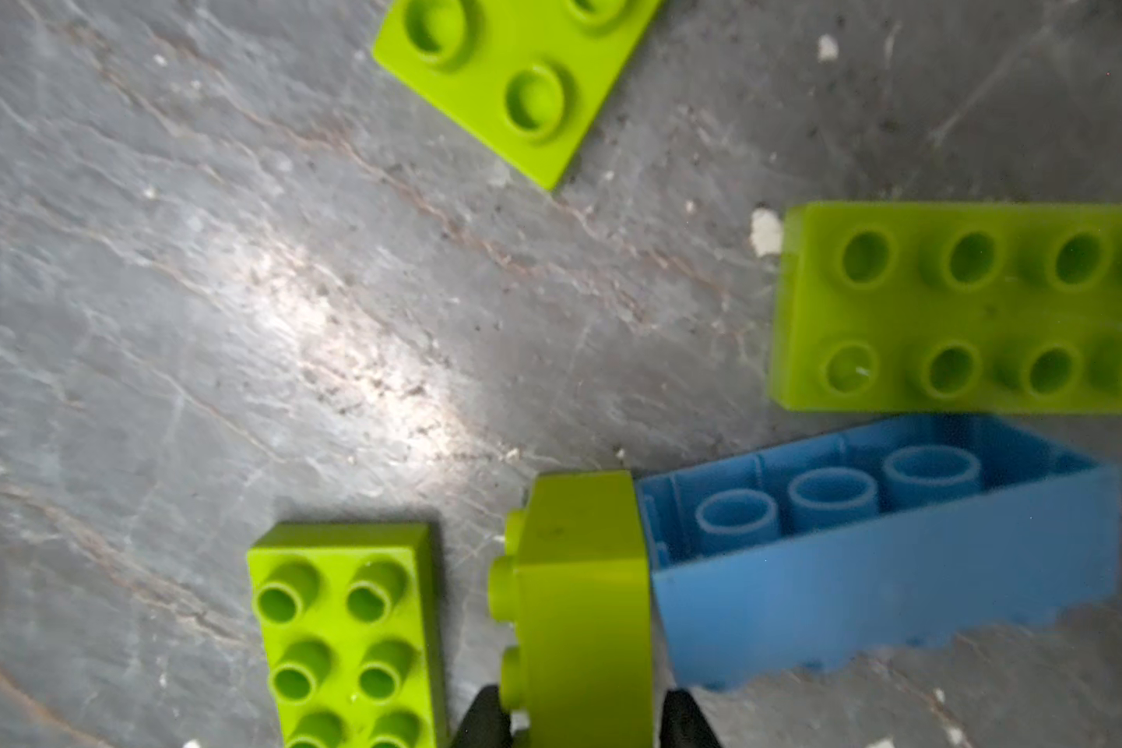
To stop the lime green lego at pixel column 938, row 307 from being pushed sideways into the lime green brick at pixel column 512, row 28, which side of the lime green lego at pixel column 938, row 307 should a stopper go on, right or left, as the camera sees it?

left

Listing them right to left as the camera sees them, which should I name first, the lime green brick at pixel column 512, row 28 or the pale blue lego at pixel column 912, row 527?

the pale blue lego

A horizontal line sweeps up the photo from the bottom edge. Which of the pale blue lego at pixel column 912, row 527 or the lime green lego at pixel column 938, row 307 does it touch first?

the pale blue lego

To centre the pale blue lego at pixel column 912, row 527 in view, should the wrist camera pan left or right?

right

